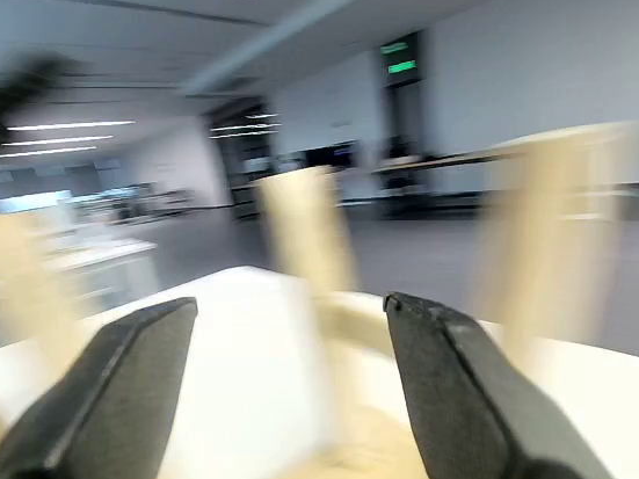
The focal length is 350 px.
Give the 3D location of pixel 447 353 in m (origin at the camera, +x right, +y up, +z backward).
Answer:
(0.024, -0.021, -0.066)

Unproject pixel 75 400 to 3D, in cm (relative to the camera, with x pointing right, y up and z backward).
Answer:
(-4.0, -2.6, -5.4)

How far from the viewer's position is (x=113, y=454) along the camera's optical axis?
0.057 m

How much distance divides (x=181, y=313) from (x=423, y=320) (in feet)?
0.194

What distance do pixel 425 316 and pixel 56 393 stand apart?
71 millimetres

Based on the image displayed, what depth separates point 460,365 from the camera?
0.062 meters

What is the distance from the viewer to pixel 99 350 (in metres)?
0.063

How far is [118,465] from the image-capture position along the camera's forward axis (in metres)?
0.058

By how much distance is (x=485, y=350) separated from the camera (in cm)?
6.5

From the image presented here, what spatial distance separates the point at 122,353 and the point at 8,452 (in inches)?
0.82

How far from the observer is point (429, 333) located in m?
0.074

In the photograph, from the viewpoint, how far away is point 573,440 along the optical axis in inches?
2.03

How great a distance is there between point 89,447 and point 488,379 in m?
0.066

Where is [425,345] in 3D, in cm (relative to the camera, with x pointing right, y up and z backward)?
(2.3, -2.3, -7.5)

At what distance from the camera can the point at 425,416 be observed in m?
0.074

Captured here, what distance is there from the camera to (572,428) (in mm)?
54
